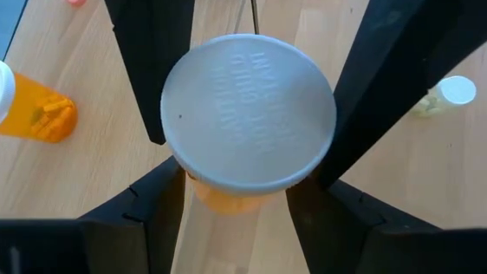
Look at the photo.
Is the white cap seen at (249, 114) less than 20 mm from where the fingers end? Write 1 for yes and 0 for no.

0

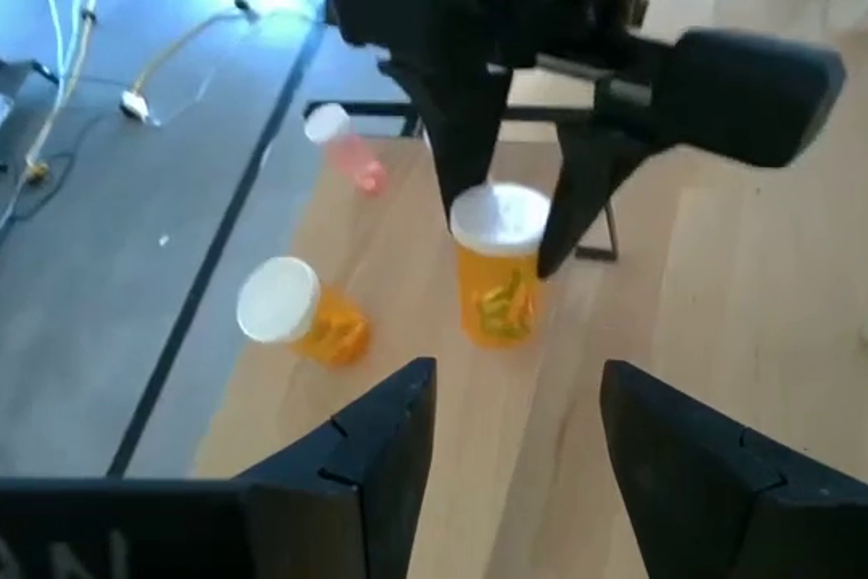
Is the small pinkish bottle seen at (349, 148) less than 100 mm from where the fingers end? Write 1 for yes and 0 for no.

0

